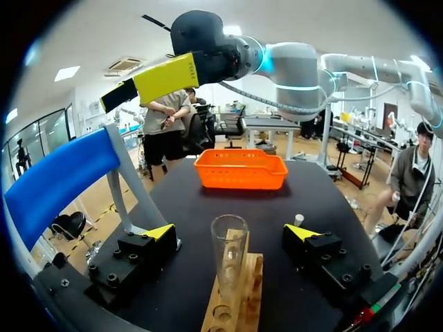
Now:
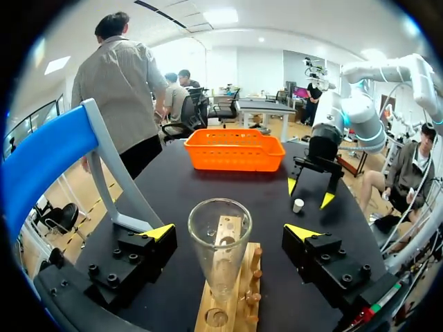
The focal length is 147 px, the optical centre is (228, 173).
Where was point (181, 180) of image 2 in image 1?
[191, 197]
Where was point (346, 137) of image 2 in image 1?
[351, 150]
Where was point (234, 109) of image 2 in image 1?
[241, 126]
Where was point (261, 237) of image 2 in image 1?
[264, 247]
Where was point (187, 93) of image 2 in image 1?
[195, 110]
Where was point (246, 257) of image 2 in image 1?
[248, 265]
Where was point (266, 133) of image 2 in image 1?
[272, 149]
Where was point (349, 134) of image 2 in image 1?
[354, 146]
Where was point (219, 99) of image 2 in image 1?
[225, 116]
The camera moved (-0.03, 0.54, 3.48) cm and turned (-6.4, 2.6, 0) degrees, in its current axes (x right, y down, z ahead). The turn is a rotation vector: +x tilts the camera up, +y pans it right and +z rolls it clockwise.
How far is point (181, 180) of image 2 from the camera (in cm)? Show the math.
Match in image 1: (191, 197)
Lens distortion: small
Without the rotation = (191, 197) rotated by (6.4, -2.6, 0) degrees = (184, 181)
Parallax in x = 184 - 181 = 3 px, too small to triangulate
Estimated depth ≈ 40.9 cm
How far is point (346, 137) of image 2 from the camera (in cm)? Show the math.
Match in image 1: (351, 150)
Lens distortion: too large to triangulate
Estimated depth ≈ 306.6 cm
